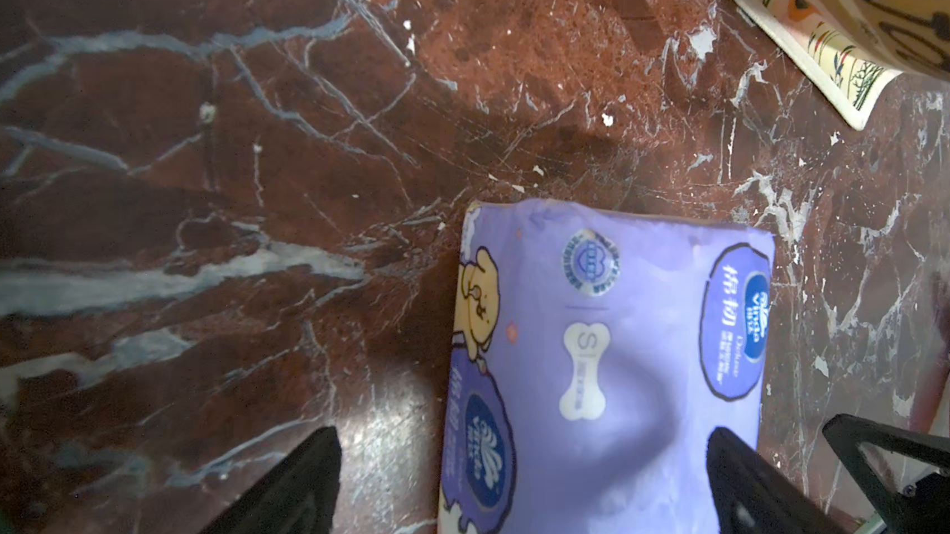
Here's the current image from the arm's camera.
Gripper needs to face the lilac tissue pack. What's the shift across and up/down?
1 inch right, then 1 inch up
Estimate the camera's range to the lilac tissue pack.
about 4 inches
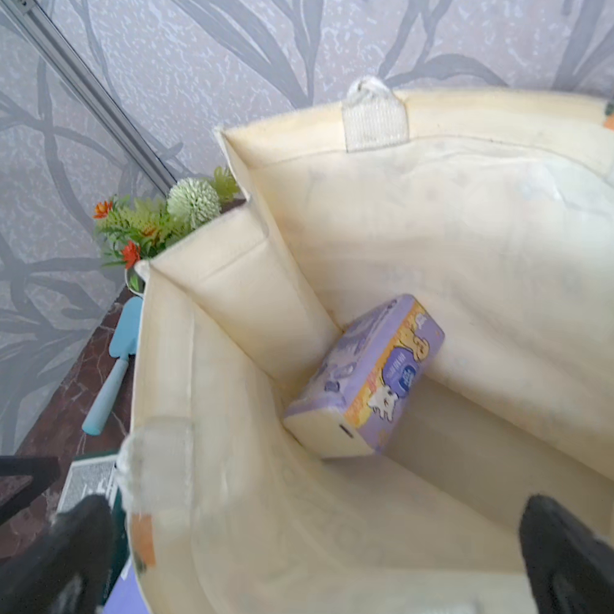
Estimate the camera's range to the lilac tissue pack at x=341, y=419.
about 12 inches
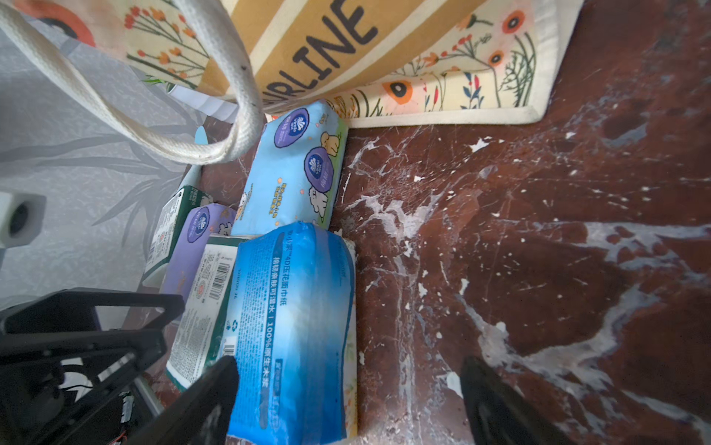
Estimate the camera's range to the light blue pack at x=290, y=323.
about 6 inches
